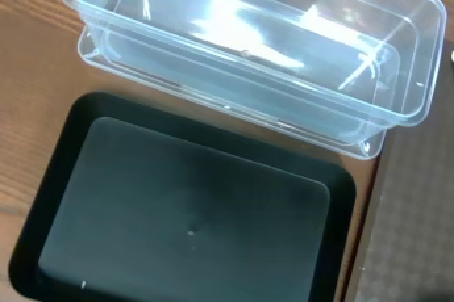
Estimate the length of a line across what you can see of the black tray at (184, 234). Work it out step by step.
Real size ≈ 28.2 cm
Opposite edges: (39, 187), (338, 271)
Size in pixels = √((338 − 39)² + (271 − 187)²) = 311 px
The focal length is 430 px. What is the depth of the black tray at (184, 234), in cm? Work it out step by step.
Distance = focal length × real size ÷ size in pixels = 430 × 28.2 ÷ 311 = 39.0 cm
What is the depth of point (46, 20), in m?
0.434
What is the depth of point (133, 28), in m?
0.338
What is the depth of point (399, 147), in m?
0.451
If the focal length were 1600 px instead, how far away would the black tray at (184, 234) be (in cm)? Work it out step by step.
Distance = focal length × real size ÷ size in pixels = 1600 × 28.2 ÷ 311 = 145.1 cm
